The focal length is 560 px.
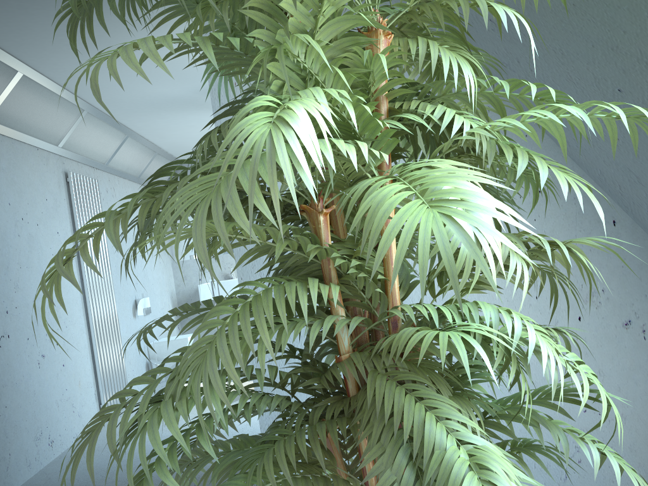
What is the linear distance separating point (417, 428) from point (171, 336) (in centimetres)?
147

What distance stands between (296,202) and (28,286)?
187 cm

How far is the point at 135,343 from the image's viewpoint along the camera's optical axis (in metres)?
2.05

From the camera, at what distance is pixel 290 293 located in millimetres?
815

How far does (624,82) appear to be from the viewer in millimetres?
1483

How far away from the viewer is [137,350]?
205cm

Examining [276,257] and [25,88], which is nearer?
[276,257]

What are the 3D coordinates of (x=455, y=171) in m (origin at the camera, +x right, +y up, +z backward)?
(0.14, 0.08, -0.60)

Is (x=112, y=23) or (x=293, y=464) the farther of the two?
(x=112, y=23)

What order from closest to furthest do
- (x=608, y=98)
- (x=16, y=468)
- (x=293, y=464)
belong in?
1. (x=293, y=464)
2. (x=608, y=98)
3. (x=16, y=468)

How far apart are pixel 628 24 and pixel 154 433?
4.37 feet

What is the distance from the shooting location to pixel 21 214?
2052 mm

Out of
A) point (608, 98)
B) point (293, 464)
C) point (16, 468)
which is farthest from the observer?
point (16, 468)

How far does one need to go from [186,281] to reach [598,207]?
1558mm

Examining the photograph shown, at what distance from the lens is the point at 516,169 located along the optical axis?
3.44 feet

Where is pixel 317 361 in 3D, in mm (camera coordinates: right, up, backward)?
(-11, -222, -1057)

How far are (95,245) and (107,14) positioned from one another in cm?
148

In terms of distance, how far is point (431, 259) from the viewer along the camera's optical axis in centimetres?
124

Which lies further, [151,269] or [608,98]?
[151,269]

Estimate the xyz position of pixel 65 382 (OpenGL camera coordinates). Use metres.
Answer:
(-0.94, -0.51, -2.05)

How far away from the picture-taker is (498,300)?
204 cm

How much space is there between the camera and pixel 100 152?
6.74 ft

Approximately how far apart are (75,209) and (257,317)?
151 centimetres
